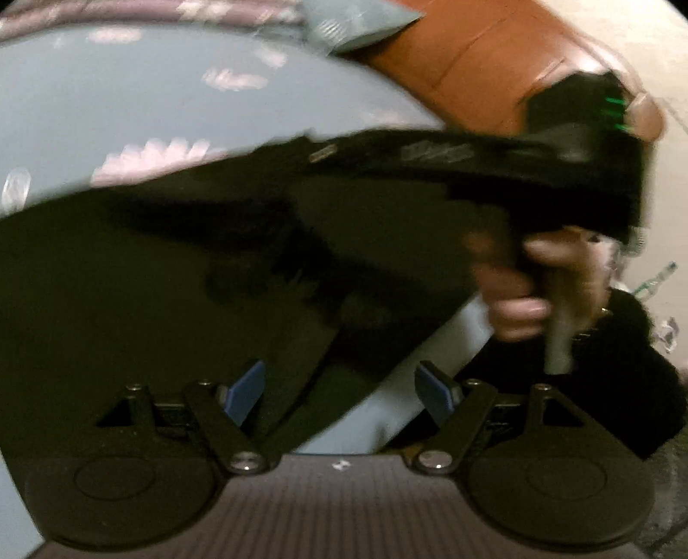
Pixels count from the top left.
Tell me the distance from the camera to pixel [329, 34]. Measure in m. Just the number. 0.821
What is the Euclidean distance between pixel [155, 132] and pixel [85, 138], in m? Just the number. 0.070
Pixel [134, 296] to pixel [356, 100], how far, in m? Just the number. 0.537
Compute the depth of pixel [155, 132] in camera coordinates. Measure in m. Just the number. 0.239
Of pixel [233, 276] and pixel [134, 296], is the latter farther from the camera? Answer yes or no. no
Can you tell if pixel [85, 138] is closer to the camera than pixel [356, 100]? Answer yes or no. yes
Checking: how far is pixel [412, 331] from my camera right now, in m? Just the number. 0.244
Pixel [233, 276] from pixel [329, 34], distance, in m? Just the number. 1.019
